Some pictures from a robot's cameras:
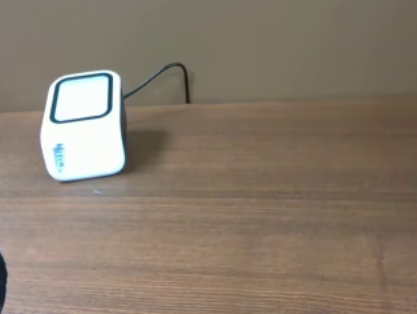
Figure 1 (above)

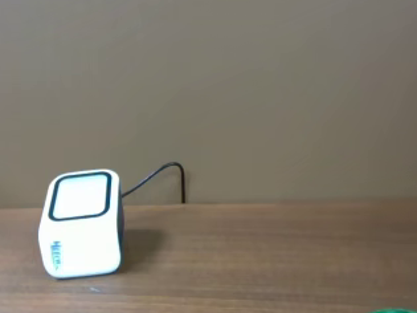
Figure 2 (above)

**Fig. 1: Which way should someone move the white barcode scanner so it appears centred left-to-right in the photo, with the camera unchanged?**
right

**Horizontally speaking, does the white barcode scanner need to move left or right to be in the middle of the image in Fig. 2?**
right

